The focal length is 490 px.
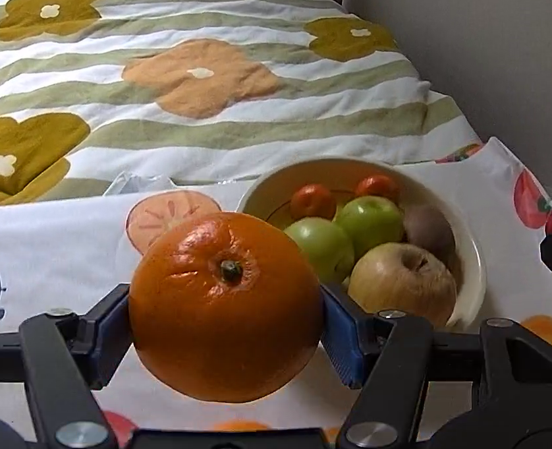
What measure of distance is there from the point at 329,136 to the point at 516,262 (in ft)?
1.509

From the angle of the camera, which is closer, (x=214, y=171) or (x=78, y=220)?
(x=78, y=220)

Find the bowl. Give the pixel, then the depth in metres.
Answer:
(466, 233), 0.393 metres

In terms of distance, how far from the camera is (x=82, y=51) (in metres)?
0.922

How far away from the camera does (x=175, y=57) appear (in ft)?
3.083

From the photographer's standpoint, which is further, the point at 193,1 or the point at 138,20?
the point at 193,1

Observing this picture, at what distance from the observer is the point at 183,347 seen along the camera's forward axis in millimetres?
120

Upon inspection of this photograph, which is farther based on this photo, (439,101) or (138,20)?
(138,20)

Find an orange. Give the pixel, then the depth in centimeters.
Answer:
[226,306], 12.0 centimeters

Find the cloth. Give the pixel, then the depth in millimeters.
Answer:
(25, 253), 353 millimeters

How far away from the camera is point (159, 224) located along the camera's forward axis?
1.299 feet

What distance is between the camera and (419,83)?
929mm

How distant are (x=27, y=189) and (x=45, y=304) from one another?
0.385 meters

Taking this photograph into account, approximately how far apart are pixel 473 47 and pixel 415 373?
1.152 metres

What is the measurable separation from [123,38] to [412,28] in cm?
76.6

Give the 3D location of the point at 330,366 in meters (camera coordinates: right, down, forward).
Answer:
(0.039, 0.098, 0.330)

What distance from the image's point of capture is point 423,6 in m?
1.171

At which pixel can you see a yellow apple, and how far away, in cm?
[404,279], 30.1 cm

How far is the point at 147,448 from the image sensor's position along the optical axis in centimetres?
6.2

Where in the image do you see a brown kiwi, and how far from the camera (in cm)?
[430, 230], 37.9 cm

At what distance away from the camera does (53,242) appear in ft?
1.203

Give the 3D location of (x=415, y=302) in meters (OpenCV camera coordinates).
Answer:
(0.088, 0.050, 0.297)
